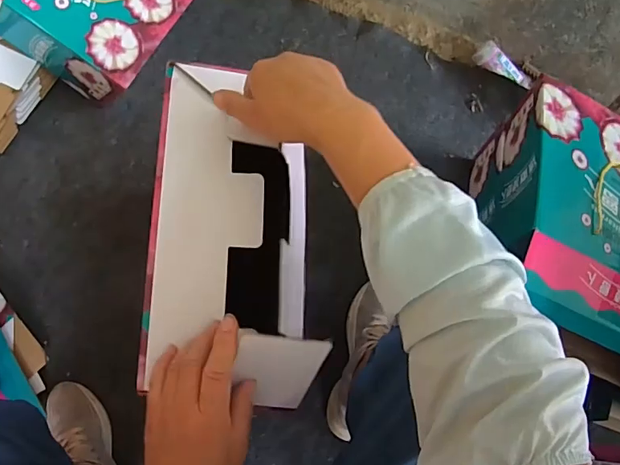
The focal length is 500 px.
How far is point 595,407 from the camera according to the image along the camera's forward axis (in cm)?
75.3

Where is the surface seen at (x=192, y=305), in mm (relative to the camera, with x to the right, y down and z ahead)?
(-98, 62, 405)

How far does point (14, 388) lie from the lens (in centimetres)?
62.3

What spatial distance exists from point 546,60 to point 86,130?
0.949m

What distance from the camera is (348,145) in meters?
0.319

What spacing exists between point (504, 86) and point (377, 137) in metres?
0.744

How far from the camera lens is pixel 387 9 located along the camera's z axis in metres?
0.964

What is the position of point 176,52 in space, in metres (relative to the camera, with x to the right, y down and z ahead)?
(-0.252, -0.365, 0.924)

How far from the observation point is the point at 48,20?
2.128 ft

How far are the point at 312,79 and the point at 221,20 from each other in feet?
2.341

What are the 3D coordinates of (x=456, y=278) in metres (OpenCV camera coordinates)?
(0.084, 0.025, 0.272)

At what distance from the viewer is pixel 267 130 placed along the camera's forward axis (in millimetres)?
363

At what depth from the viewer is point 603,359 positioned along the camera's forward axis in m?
0.621

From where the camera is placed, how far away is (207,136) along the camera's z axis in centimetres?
44.9

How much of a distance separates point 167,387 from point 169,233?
0.139 meters

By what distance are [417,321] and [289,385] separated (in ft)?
0.469

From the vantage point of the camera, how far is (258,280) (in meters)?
0.427
